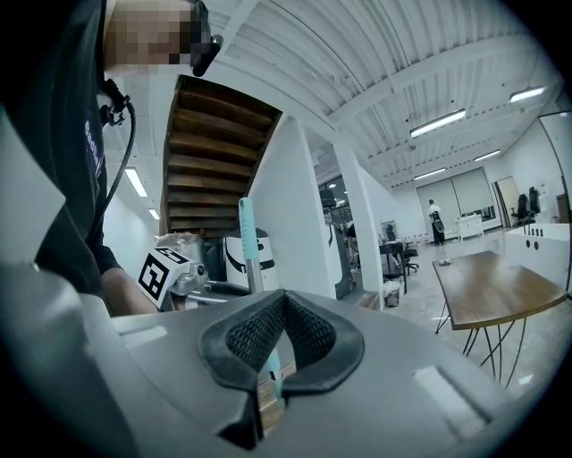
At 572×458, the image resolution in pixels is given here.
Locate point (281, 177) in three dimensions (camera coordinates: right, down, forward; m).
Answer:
(-0.060, -0.590, 1.684)

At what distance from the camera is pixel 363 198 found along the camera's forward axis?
5.652 feet

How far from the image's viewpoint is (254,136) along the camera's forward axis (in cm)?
156.6

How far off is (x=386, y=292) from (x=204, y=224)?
3.07m

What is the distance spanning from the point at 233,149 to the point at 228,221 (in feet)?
4.48

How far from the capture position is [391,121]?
170.9 cm

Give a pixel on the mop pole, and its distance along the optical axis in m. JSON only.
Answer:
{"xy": [248, 241], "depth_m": 0.199}

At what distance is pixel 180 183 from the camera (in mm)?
1491

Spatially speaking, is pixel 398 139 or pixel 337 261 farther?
pixel 398 139

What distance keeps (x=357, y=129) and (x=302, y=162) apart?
162.3 cm

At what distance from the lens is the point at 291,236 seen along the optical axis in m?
1.55

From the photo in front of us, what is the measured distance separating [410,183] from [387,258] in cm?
458.0

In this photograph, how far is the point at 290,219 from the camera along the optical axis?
62.26 inches

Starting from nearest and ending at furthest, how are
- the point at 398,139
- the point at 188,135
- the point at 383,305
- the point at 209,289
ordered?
1. the point at 209,289
2. the point at 188,135
3. the point at 383,305
4. the point at 398,139

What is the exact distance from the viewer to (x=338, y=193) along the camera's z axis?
8.18 meters

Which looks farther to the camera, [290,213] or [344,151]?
[344,151]

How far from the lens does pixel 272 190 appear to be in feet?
6.04

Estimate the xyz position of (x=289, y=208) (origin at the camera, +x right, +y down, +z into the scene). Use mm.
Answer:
(30, -173, 1587)
